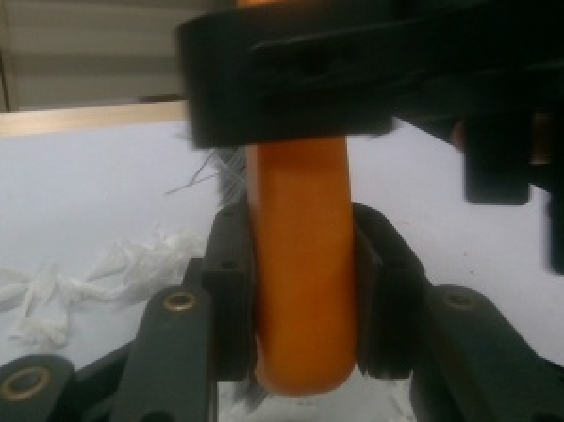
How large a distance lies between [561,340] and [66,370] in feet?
1.009

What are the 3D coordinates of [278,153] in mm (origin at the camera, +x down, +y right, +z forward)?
(-11, -1, 78)

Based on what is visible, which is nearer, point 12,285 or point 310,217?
point 310,217

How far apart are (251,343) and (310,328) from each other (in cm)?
1.1

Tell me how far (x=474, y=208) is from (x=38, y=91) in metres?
1.387

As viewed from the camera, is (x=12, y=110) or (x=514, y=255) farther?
(x=12, y=110)

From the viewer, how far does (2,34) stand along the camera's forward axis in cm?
115.4

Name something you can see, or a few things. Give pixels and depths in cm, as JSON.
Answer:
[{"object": "handle", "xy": [300, 268], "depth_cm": 7.9}]

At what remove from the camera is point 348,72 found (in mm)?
62

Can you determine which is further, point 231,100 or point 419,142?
point 419,142

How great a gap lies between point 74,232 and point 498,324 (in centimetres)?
25.5

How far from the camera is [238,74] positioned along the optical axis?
0.203 feet

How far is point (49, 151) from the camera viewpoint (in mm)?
328

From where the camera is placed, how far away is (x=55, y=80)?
130.7 centimetres

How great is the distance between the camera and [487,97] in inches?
2.96

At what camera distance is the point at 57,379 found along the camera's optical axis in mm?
55

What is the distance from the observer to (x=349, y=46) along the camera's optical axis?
0.061 meters

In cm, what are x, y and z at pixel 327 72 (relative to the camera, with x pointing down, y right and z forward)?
(-2.1, 0.7, 6.1)
